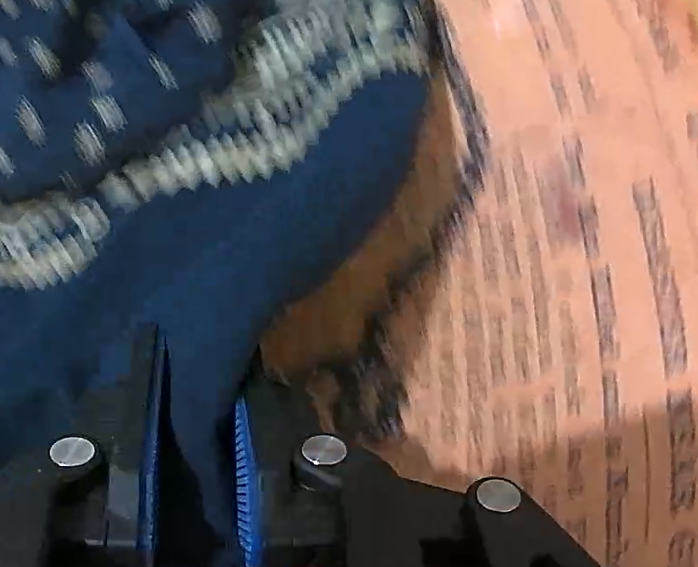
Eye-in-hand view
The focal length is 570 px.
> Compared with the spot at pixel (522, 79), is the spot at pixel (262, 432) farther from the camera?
no
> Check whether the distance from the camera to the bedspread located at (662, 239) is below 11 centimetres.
no
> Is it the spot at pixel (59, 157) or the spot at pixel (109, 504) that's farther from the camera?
the spot at pixel (59, 157)
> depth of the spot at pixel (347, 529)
around 6.8 centimetres
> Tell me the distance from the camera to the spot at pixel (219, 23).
around 21.7 centimetres
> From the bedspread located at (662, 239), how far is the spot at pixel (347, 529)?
around 15.5 centimetres
